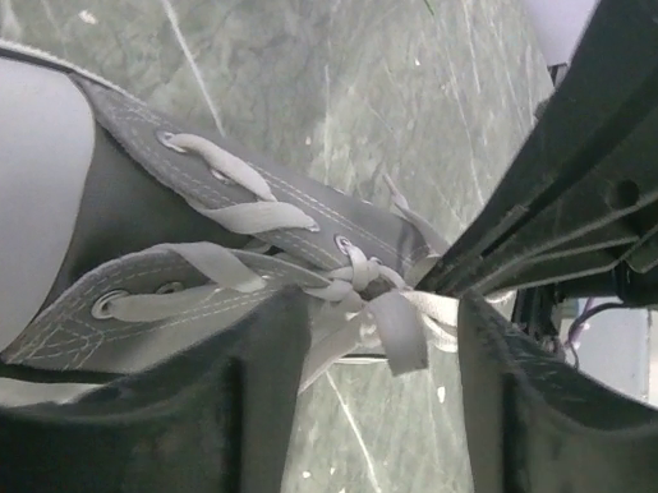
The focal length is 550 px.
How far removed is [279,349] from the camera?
11.8 cm

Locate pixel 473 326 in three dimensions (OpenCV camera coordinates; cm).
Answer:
(3.0, 1.7, 11.2)

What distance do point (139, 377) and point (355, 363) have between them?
19.8cm

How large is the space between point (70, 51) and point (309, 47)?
12.3 centimetres

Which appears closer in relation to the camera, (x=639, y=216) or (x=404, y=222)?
(x=639, y=216)

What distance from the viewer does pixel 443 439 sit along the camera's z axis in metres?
0.341

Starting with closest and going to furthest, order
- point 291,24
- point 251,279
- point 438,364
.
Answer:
1. point 251,279
2. point 291,24
3. point 438,364

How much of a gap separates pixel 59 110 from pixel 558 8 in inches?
23.69

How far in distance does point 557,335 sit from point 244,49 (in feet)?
1.276

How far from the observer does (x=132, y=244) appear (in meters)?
0.147

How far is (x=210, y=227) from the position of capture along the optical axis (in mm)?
160

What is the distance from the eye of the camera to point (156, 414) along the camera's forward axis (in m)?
0.068

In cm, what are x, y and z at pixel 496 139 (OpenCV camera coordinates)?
(14.3, -9.1, 45.5)

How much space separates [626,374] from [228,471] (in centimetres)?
82.3

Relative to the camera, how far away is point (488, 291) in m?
0.193

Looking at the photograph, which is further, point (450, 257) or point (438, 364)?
point (438, 364)

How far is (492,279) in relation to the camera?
0.186 metres

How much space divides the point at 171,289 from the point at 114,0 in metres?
0.111

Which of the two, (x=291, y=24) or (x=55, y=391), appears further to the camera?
(x=291, y=24)

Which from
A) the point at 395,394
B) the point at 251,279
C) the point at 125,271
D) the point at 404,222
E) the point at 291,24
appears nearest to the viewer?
the point at 125,271

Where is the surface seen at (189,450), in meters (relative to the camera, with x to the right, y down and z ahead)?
(-0.017, 0.025, 0.071)

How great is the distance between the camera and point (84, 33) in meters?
0.191

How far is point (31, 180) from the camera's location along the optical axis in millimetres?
133
